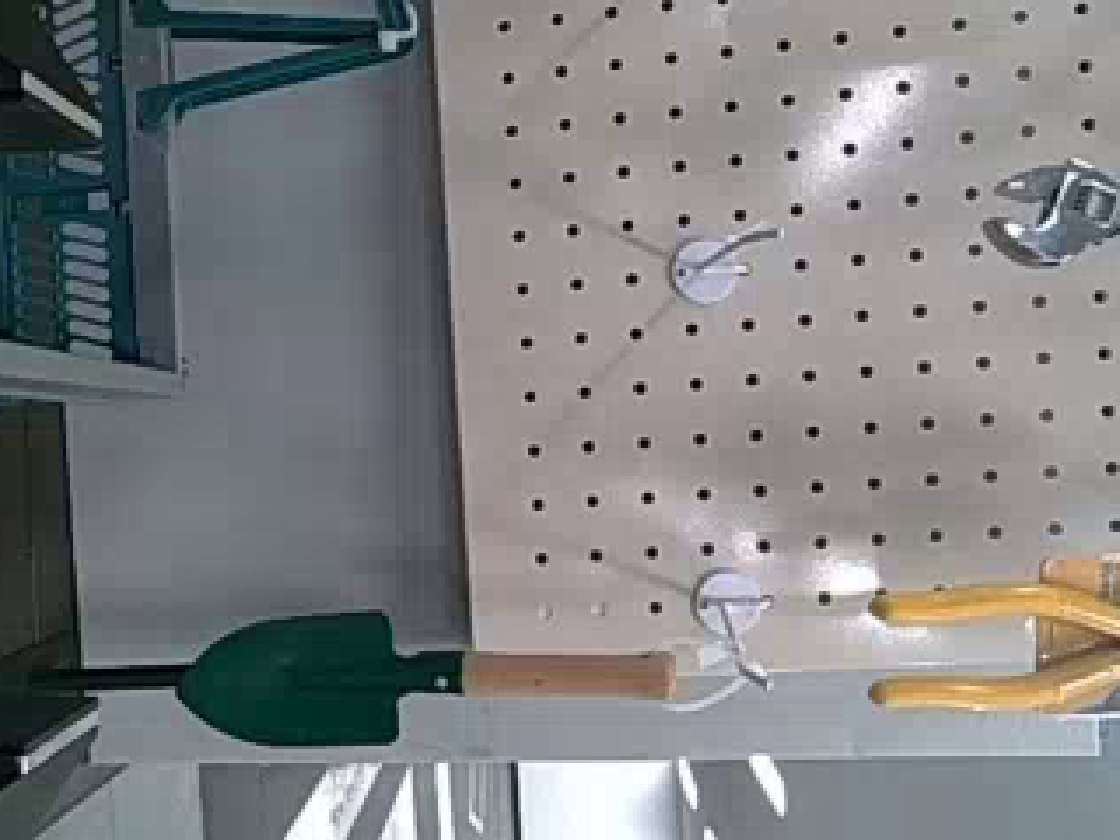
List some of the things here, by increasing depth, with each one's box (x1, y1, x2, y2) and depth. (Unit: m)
1. green garden trowel: [32, 612, 676, 746]; 0.322 m
2. white hook: [672, 224, 784, 304]; 0.393 m

